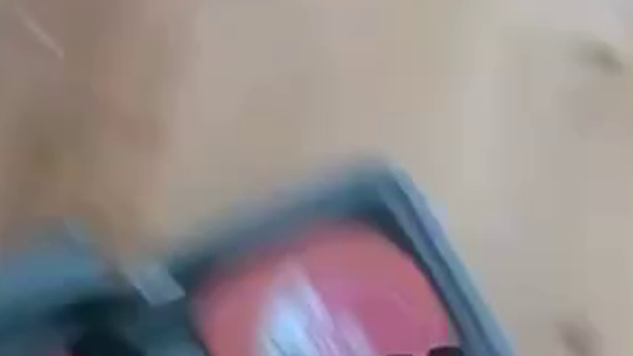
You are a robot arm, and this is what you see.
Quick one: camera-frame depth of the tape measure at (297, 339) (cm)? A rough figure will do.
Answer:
about 18 cm
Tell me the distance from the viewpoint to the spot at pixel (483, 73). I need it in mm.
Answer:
about 227 mm
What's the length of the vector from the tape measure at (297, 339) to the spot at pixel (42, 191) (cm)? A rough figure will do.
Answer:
about 9 cm
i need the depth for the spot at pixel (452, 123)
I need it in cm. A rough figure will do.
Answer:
about 22 cm
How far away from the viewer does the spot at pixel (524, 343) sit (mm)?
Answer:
about 198 mm
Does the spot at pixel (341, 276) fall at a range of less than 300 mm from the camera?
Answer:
yep
